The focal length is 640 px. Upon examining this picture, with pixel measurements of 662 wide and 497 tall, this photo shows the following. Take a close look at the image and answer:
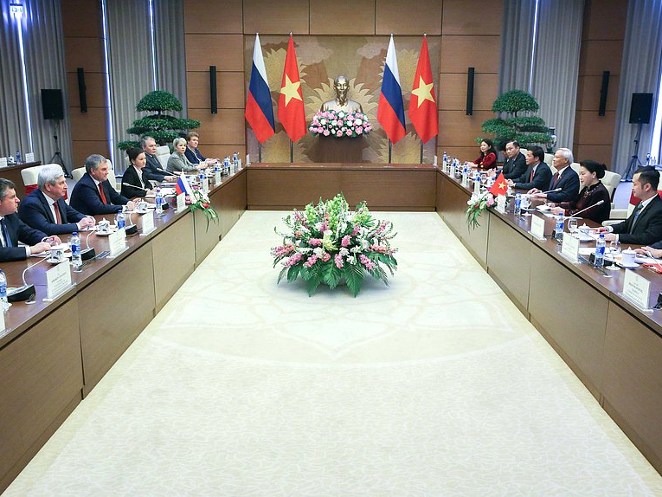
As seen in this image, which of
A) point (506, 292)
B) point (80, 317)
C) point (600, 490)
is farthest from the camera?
point (506, 292)

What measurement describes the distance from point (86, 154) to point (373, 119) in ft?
16.4

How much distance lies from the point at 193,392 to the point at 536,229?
2527mm

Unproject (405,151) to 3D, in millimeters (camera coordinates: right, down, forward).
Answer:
(1227, -1605, 10582)

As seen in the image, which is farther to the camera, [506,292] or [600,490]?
[506,292]

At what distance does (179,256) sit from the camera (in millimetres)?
5133

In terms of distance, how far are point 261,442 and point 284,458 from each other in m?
0.17

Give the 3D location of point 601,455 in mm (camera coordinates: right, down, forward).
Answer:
(1159, 883, 2742)

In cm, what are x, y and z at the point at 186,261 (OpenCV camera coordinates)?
(-121, 11, 537)

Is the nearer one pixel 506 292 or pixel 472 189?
pixel 506 292

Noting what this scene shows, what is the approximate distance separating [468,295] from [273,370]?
2050mm

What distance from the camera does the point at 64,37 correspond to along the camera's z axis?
420 inches

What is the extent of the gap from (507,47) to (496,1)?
1.73 meters

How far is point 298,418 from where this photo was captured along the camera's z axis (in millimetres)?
3047

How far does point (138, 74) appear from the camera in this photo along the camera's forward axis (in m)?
11.3

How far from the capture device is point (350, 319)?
447 cm

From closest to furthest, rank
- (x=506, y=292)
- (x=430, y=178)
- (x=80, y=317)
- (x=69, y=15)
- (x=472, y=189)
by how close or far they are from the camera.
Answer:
(x=80, y=317) → (x=506, y=292) → (x=472, y=189) → (x=430, y=178) → (x=69, y=15)

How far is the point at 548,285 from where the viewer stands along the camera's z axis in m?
4.02

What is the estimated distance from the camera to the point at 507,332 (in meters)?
4.26

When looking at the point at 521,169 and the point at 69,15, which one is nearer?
the point at 521,169

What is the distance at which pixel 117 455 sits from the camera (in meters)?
2.72

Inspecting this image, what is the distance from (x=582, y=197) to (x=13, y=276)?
419 cm

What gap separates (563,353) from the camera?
12.4 ft
